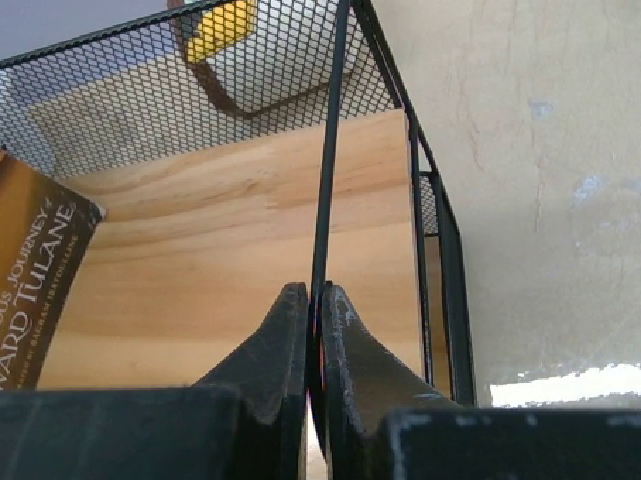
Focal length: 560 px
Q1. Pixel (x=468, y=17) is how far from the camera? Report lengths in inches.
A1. Roughly 17.6 inches.

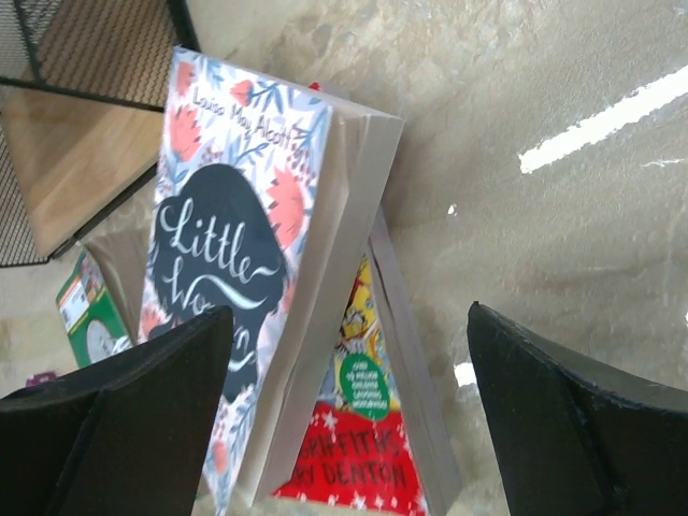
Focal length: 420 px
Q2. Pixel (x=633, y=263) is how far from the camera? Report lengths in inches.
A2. Roughly 5.7 inches.

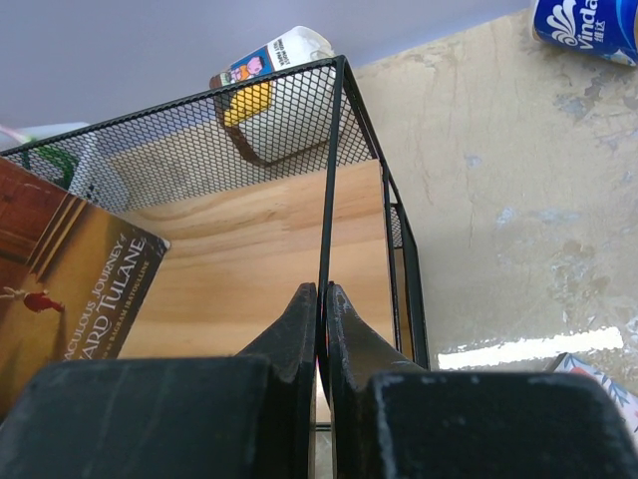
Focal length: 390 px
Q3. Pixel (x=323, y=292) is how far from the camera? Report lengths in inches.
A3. Roughly 5.3 inches.

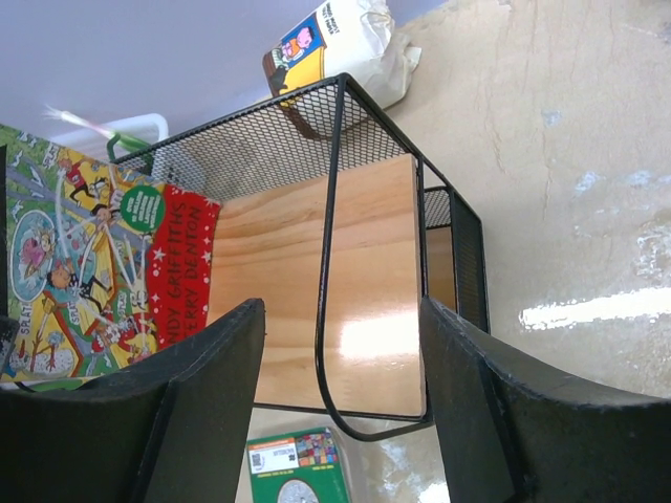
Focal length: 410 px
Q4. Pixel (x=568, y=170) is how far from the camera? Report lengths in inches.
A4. Roughly 14.1 inches.

